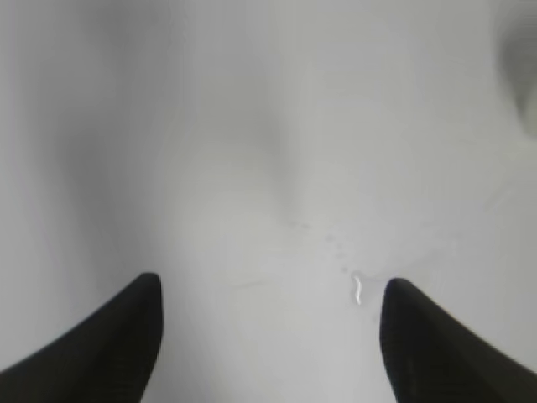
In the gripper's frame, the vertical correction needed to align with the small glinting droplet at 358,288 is 8.9 cm down.
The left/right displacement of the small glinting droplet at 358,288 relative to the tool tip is 5.7 cm right.
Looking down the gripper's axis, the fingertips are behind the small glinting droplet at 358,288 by 13.4 cm.
